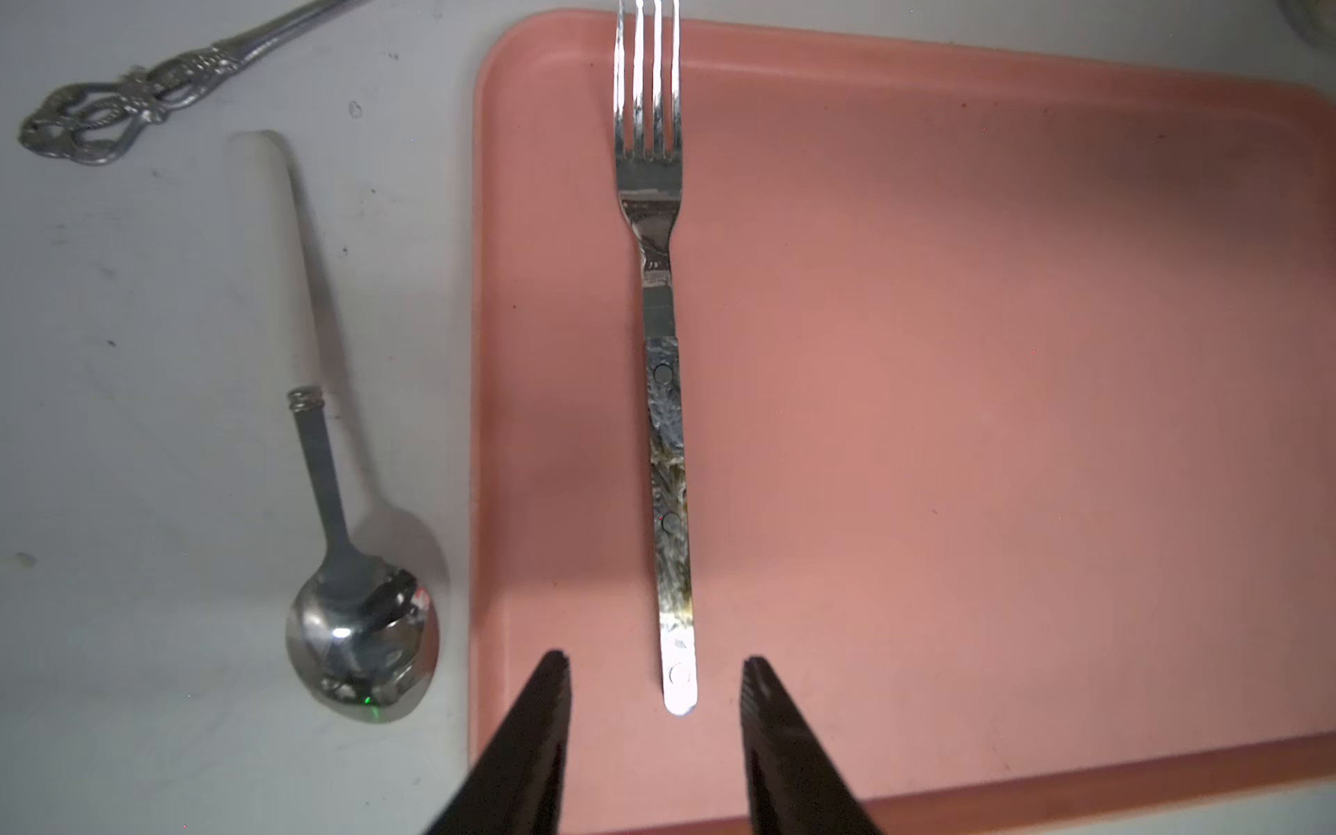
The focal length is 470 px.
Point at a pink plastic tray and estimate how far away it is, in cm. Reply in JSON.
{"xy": [1004, 262], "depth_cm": 19.0}
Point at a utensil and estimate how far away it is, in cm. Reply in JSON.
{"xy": [359, 618], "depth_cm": 14.0}
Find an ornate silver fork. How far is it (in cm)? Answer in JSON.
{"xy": [647, 163], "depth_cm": 17.0}
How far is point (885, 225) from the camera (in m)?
0.183
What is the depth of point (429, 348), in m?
0.159
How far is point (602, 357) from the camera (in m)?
0.163
